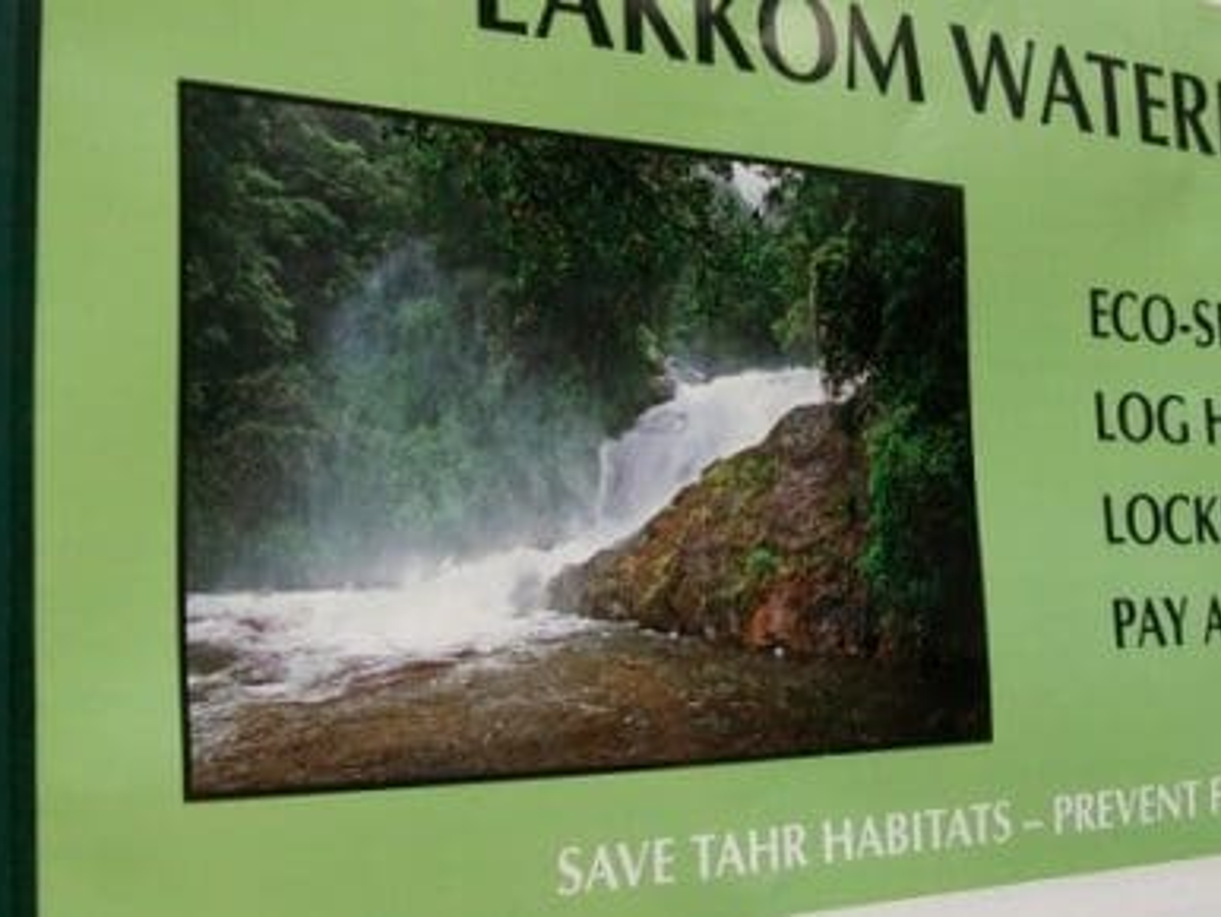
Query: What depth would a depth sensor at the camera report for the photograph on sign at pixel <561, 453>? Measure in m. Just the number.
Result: 1.93
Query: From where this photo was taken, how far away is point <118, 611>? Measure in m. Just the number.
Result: 1.72
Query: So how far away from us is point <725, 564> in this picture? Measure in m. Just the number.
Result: 2.01
